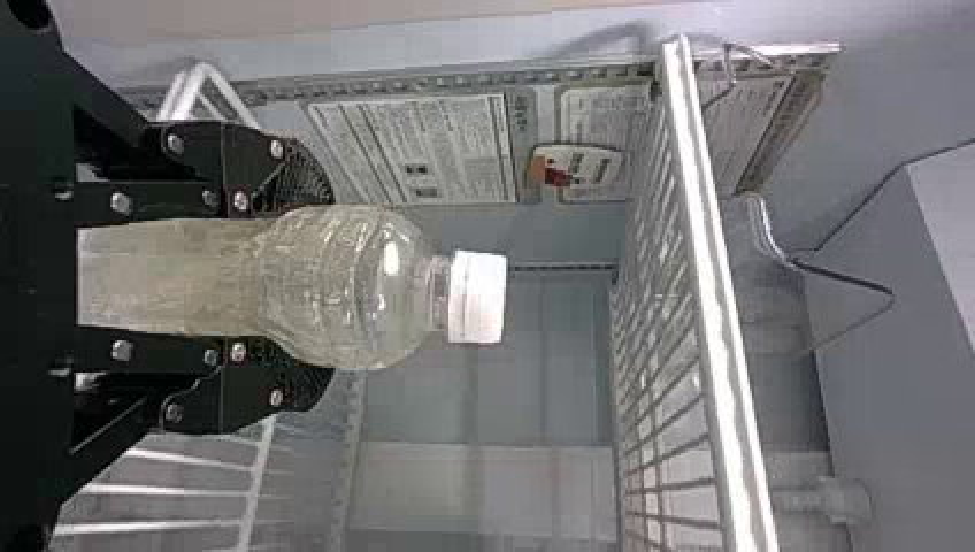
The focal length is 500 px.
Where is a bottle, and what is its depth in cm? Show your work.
Pixel: (323, 279)
Opposite edges: (292, 212), (292, 353)
Size in pixels = 353 - 212 = 141 px
True size ~ 4.1 cm
Distance = focal length * true size / size in pixels = 500 * 4.1 / 141 = 14.5 cm
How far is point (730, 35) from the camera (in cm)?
28.0
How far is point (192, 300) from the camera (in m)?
0.139
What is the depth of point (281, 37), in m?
0.297
